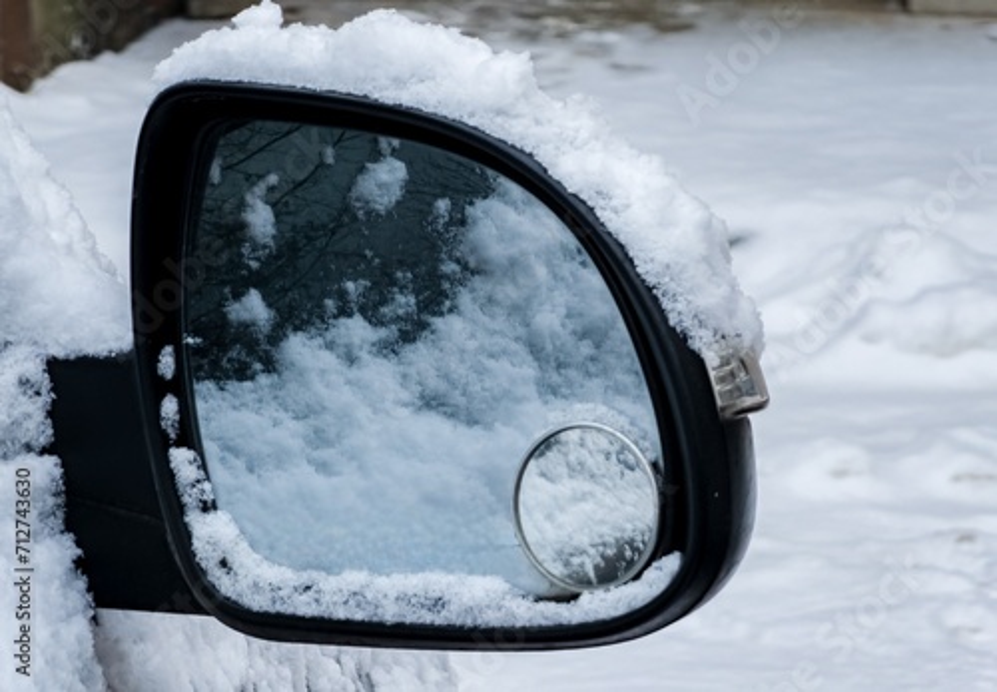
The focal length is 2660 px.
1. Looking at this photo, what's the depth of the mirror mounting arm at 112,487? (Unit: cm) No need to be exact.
96 centimeters.
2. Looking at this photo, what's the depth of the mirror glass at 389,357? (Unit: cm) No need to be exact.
95 centimeters.
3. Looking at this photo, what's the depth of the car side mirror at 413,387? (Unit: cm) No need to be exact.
95 centimeters.
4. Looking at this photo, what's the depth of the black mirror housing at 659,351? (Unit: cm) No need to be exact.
87 centimeters.
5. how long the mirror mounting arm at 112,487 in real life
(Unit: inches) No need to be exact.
4 inches.
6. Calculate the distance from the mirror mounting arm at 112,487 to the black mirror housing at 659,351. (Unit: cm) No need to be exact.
22 centimeters.
